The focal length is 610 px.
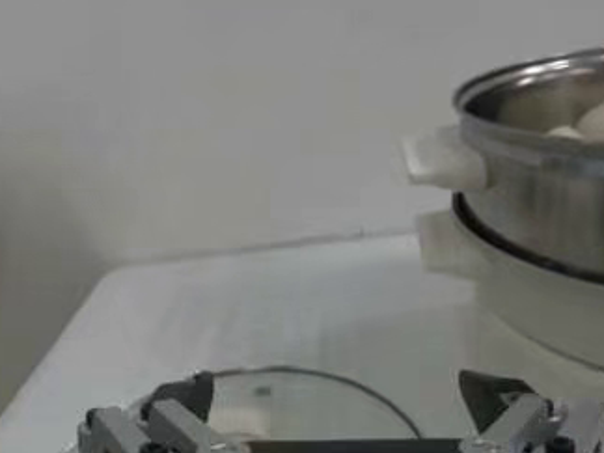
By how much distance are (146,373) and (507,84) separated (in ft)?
1.274

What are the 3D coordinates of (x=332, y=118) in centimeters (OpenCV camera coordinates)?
(3.5, -12.2, 70.0)

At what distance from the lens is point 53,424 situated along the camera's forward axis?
501 millimetres

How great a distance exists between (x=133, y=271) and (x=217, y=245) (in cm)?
10.8

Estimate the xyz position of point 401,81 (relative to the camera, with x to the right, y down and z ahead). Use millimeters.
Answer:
(111, -160, 681)

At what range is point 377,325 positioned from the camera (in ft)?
1.877

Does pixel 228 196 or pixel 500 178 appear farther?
pixel 228 196

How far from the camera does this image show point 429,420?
44.4cm

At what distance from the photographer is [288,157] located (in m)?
0.720

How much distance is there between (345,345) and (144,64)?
1.254 ft

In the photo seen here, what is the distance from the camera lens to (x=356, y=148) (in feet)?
2.339

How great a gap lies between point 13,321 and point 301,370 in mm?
494

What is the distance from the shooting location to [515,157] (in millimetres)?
324

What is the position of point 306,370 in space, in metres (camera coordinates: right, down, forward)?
(0.004, 0.120, 0.509)

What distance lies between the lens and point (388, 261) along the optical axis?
687 mm

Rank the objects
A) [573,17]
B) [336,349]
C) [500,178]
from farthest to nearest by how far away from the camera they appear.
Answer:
[573,17] > [336,349] > [500,178]

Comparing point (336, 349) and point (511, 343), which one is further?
point (336, 349)

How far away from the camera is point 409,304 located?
23.48 inches

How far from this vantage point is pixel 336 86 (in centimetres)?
68.5

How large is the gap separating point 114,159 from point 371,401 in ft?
1.429

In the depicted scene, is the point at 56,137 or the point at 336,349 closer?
the point at 336,349

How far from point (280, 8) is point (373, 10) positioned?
0.099 meters

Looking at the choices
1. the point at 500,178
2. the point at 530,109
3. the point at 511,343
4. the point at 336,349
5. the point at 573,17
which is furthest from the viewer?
the point at 573,17
